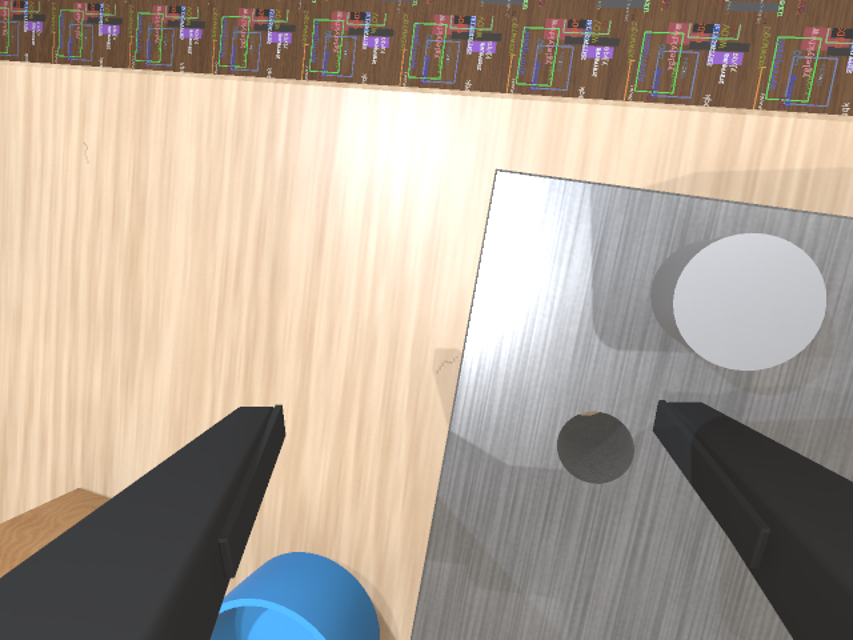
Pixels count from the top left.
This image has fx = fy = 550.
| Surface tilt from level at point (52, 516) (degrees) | 90 |
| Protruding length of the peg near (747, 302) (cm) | 2.1 |
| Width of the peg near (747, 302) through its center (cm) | 1.9 |
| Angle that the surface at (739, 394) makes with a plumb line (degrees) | 90 |
